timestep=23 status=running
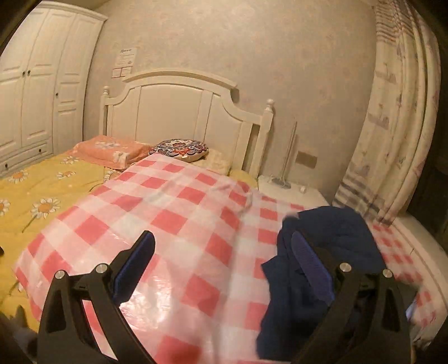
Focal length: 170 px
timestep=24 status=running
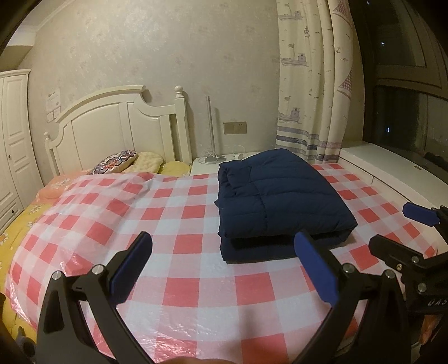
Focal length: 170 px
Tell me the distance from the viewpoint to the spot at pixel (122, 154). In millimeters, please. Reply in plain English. The range from the camera to the spot at pixel (122, 154) is 973 millimeters.
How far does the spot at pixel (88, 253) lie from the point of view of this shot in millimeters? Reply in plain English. From where the picture was taken, the spot at pixel (88, 253) is about 250 millimeters away.
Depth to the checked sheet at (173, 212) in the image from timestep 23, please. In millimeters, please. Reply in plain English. The checked sheet at (173, 212) in the image from timestep 23 appears at a camera distance of 348 millimeters.
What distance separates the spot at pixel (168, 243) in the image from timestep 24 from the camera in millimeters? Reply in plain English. The spot at pixel (168, 243) in the image from timestep 24 sits 328 millimeters from the camera.
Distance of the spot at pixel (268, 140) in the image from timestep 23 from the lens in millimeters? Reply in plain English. Along the camera's viewing axis, the spot at pixel (268, 140) in the image from timestep 23 is 1178 millimeters out.
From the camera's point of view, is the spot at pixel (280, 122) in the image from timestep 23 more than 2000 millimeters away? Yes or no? No.
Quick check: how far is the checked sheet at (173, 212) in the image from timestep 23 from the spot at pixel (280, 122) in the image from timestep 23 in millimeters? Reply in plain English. As the crow flies, the checked sheet at (173, 212) in the image from timestep 23 to the spot at pixel (280, 122) in the image from timestep 23 is 1046 millimeters.
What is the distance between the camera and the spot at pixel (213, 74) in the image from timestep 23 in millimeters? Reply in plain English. Looking through the camera, the spot at pixel (213, 74) in the image from timestep 23 is about 1012 millimeters away.
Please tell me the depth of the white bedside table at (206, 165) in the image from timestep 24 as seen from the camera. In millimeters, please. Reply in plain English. The z-distance from the camera to the white bedside table at (206, 165) in the image from timestep 24 is 1108 millimeters.
